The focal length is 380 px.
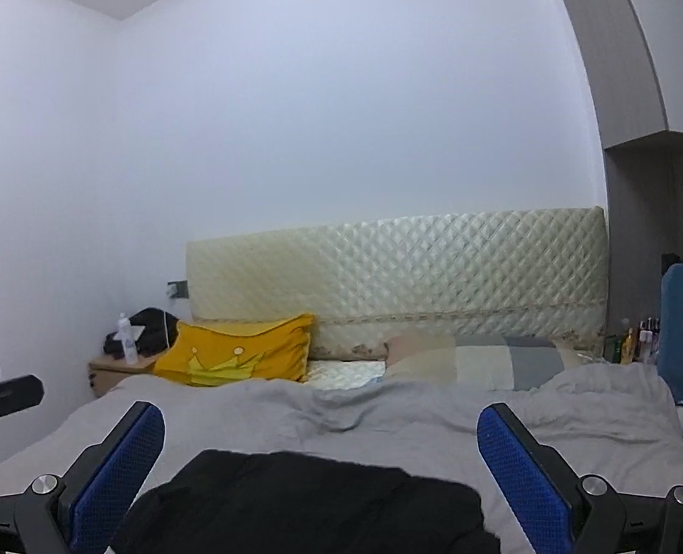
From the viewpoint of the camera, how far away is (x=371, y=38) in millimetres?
1304

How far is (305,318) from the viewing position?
4.521ft

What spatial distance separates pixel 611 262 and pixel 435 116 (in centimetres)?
86.7

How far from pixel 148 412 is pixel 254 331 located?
1347 mm

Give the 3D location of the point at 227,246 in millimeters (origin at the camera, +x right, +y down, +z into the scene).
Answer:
(-476, -129, 1507)

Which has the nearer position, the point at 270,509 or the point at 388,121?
the point at 270,509

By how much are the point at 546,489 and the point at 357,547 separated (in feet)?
1.32

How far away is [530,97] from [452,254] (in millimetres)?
716

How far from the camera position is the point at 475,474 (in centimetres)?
64.3

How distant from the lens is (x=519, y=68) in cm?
118.1

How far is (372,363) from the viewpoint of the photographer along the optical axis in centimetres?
135.1

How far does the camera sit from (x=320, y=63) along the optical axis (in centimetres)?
137.3

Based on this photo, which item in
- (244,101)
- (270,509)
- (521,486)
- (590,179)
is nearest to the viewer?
(521,486)

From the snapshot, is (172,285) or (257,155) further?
(172,285)

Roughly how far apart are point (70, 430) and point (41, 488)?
115.1cm

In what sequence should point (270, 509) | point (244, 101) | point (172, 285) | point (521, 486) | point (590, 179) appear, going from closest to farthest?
point (521, 486) → point (270, 509) → point (590, 179) → point (244, 101) → point (172, 285)

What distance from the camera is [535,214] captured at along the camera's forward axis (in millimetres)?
1183

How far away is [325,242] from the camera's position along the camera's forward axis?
1.40 metres

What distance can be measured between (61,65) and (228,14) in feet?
2.85

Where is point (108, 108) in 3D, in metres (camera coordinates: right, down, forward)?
(-1.231, -0.932, 1.573)

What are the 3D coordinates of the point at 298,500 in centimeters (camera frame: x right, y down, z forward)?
(-5.5, 30.6, 44.2)

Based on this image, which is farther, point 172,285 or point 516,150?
point 172,285

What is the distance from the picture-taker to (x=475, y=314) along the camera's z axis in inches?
50.12
